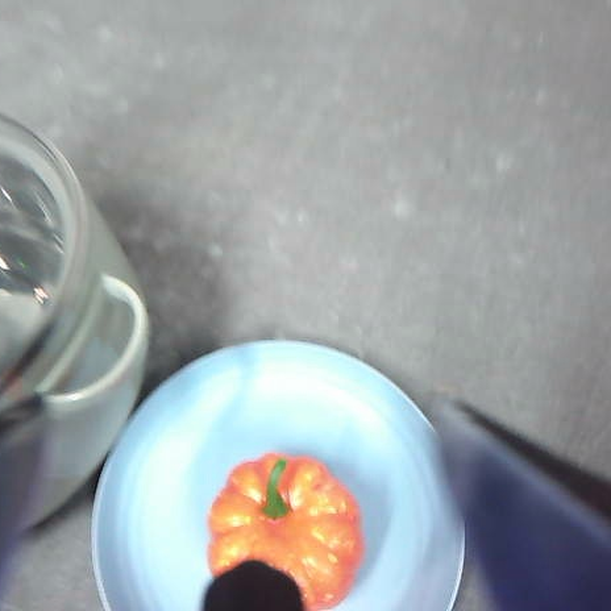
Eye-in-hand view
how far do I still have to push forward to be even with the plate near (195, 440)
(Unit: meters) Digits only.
0.195

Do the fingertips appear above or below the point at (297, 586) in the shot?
above

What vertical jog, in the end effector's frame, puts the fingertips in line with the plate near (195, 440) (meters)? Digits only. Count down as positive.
0.146

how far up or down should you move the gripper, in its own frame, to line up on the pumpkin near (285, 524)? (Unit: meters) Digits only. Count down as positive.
0.135

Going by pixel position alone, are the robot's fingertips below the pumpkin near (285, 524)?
no

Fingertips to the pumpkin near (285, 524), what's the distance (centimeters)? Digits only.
17.6

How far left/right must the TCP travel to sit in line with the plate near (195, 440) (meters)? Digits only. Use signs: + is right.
-0.029

